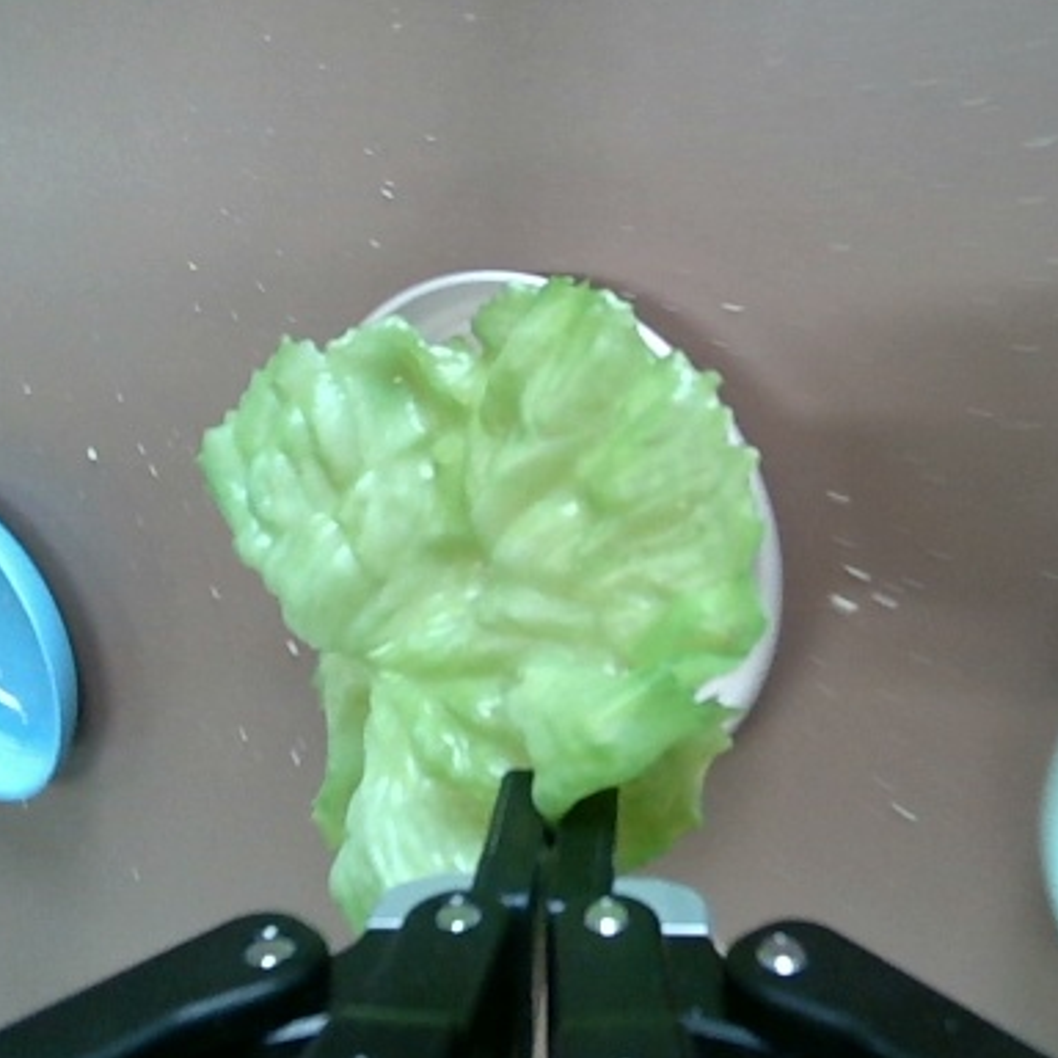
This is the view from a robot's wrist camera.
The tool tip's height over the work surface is 207 mm.
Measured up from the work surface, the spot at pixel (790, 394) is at 0 mm.
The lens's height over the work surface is 324 mm.
